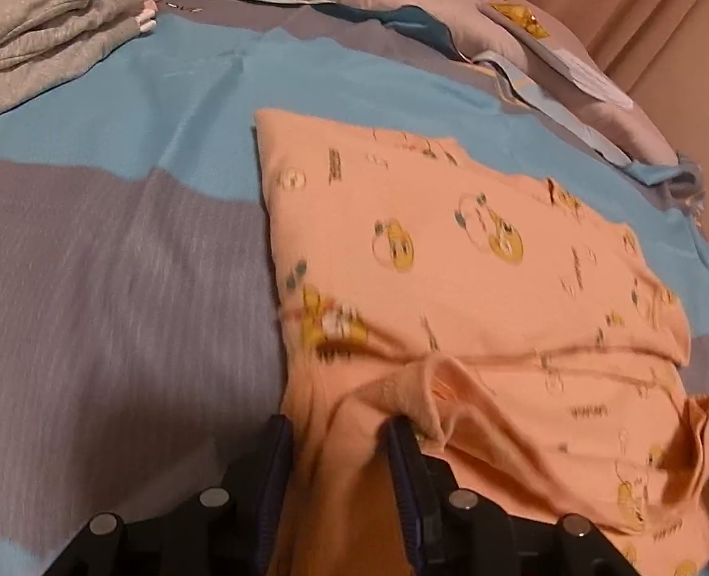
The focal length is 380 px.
Estimate how far from the lens point (x=366, y=223) is. Use cm. Roughly is fine. Digits only.
15

how far apart point (x=534, y=496) and point (x=366, y=223)
Use cm. Roughly is fine. Digits only.
13

Does point (x=534, y=496) lie beyond 5.6 centimetres of the camera? Answer yes or no.
yes

Give me the range from the camera to point (x=393, y=304). Use cm. Roughly is fine. Digits only.
14

depth of point (x=208, y=234)
Use cm. Roughly is fine. Digits only.
15

Depth estimate for point (x=303, y=257), please. Use cm. Roughly is fine. Digits only.
13

